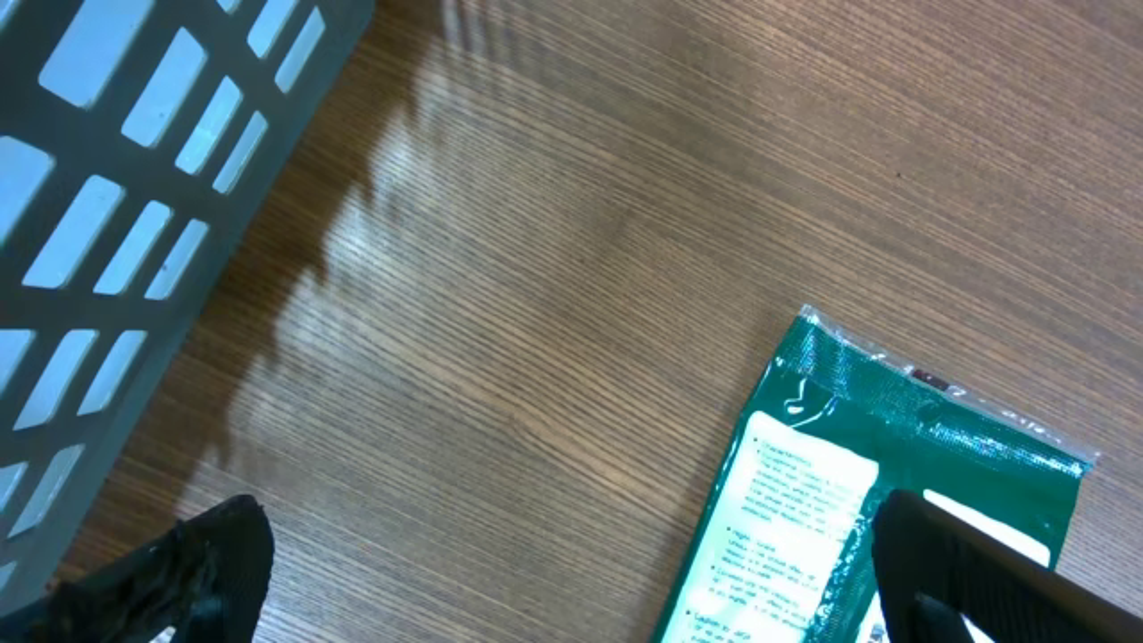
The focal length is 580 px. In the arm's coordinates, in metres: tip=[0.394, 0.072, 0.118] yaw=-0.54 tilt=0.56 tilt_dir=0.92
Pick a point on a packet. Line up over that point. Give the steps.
Packet: pixel (859, 427)
Going straight down, the gripper lands at: (544, 443)
Gap right in the picture ≈ 0.125 m
Gap up in the picture ≈ 0.007 m
Picture right, in the arm's axes = (cos(yaw), sin(yaw)) = (cos(-0.54), sin(-0.54)) = (0.858, -0.514)
Picture up, in the arm's axes = (-sin(yaw), cos(yaw)) = (0.514, 0.858)
Move = gap right · picture right + gap up · picture up = 0.125 · (0.858, -0.514) + 0.007 · (0.514, 0.858) = (0.111, -0.058) m
Goal = tip + move = (0.394, 0.072) + (0.111, -0.058) = (0.505, 0.014) m
Length of the move = √(0.111² + (-0.058)²) = 0.125 m
Lined up before moving (within 0.02 m)? 0.125 ≥ 0.02, so no
